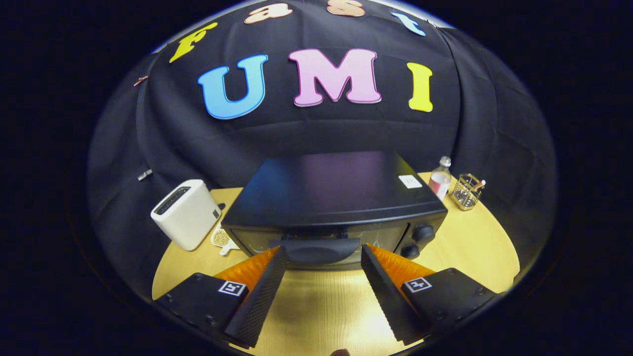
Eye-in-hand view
How far into the scene is the spot at (221, 238), counting from the camera (mm)? A rough figure will do. Number only. Answer: 385
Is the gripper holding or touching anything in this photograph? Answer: The gripper's jaws are open and are not clearly holding anything.
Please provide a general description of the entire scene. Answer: A wide-angle view shows a black oven-like appliance on a light wooden table, with a white appliance to its left and a bottle and a small wire basket to its right. Behind the table hangs a dark cloth decorated with large, colorful letters. The two jaws of a gripper extend into the view from below.
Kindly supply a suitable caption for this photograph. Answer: A gripper approaches a black countertop appliance beneath a display of colorful letters.
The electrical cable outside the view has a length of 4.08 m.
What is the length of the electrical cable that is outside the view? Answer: 4.08 m
